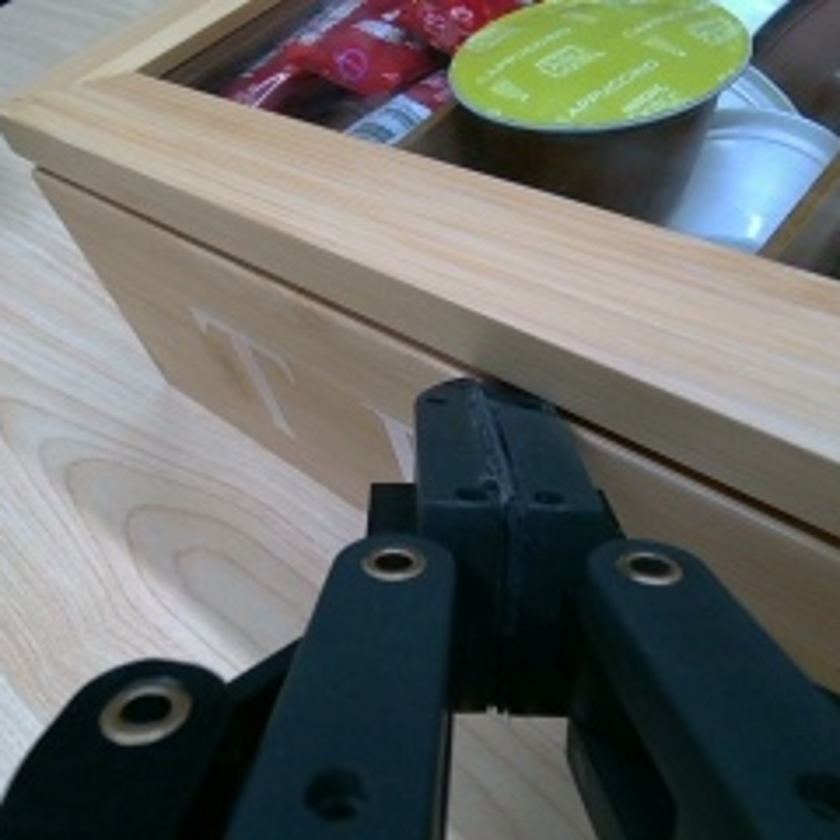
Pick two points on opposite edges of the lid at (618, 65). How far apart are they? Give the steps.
Actual size: about 5.1 cm
Edge pixels: (452, 71), (746, 62)
Apparent size = sqrt((746 - 452)^2 + (71 - 62)^2) = 294 px
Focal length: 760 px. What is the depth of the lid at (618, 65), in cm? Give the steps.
Depth = focal length * actual size / apparent size = 760 * 5.1 / 294 = 13.2 cm
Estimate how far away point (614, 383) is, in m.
0.083
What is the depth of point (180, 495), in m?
0.201
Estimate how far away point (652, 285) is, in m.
0.092
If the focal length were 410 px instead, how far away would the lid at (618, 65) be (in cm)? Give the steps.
Depth = focal length * actual size / apparent size = 410 * 5.1 / 294 = 7.1 cm
